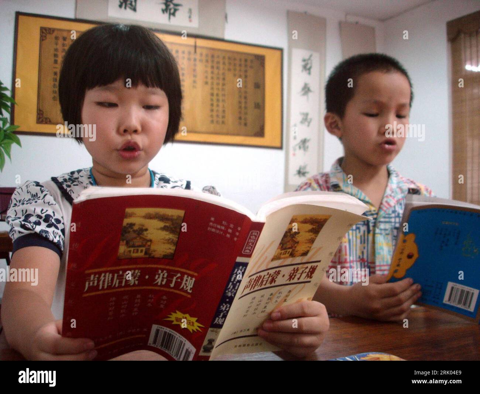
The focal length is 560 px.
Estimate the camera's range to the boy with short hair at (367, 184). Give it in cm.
Looks like 101.7 centimetres.

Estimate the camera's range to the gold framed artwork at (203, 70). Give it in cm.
Looks like 211.3 centimetres.

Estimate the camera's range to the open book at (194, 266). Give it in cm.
Looks like 52.8 centimetres.

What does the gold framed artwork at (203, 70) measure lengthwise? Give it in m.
That's around 1.012 metres.

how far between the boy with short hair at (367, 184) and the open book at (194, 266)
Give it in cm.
Roughly 56.8 centimetres.

